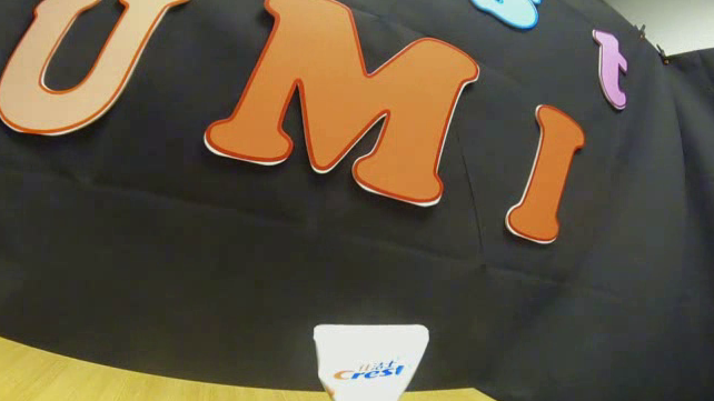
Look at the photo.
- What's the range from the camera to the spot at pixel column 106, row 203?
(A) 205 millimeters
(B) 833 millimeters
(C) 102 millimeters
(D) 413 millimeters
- D
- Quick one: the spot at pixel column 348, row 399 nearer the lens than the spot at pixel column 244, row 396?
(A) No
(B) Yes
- B
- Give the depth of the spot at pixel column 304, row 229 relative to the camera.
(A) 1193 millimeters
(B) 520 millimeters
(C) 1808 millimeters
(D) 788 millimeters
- B
